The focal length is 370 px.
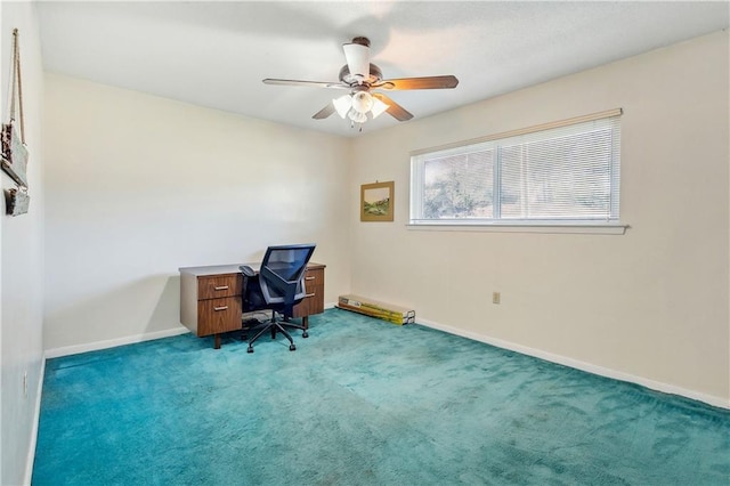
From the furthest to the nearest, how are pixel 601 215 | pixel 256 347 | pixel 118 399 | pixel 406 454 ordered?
pixel 256 347
pixel 601 215
pixel 118 399
pixel 406 454

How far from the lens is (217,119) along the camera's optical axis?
3.94 meters

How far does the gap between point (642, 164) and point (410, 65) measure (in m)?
1.83

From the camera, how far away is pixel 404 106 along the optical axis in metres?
3.76

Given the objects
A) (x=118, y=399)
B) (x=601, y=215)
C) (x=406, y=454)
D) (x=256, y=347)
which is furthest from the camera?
(x=256, y=347)

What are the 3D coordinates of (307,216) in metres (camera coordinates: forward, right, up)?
(4.77, -0.75, 0.35)

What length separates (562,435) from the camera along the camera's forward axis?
6.59 ft

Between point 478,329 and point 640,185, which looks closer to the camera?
point 640,185

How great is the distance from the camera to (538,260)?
10.5 ft

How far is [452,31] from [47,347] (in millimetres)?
3943

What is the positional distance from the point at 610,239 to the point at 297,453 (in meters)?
2.62

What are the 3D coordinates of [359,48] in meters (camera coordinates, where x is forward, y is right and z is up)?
(2.25, -0.03, 1.19)

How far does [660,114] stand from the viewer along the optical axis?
2541 mm

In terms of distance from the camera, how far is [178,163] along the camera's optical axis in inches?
146

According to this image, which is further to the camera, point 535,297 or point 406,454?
point 535,297

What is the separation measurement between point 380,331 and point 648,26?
321 centimetres

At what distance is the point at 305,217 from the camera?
4746mm

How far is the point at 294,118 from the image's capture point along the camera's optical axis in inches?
167

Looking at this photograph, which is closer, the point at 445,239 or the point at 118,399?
the point at 118,399

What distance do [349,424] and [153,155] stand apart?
3.07 metres

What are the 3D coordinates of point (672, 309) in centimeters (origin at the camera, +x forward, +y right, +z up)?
(251, 209, -45)

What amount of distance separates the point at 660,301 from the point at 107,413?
3.65 meters

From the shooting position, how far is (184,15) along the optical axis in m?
2.19
